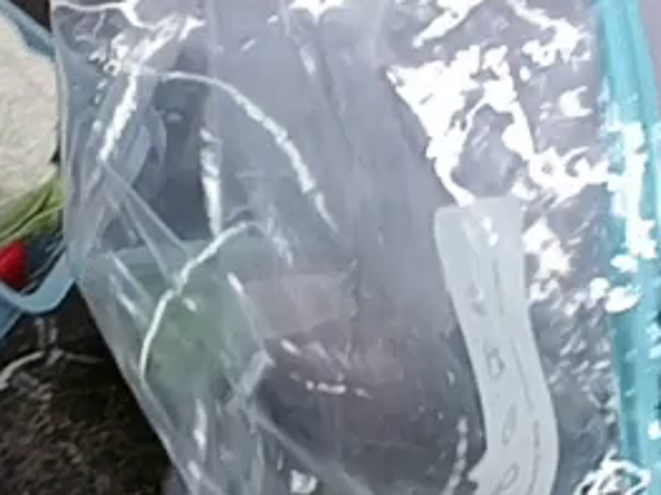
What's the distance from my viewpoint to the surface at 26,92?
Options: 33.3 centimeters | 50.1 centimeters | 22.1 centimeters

33.3 centimeters

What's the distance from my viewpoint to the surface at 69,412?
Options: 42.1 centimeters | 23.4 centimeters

42.1 centimeters

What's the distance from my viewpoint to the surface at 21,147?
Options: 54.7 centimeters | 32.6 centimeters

32.6 centimeters

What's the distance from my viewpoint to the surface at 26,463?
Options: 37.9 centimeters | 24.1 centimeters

37.9 centimeters

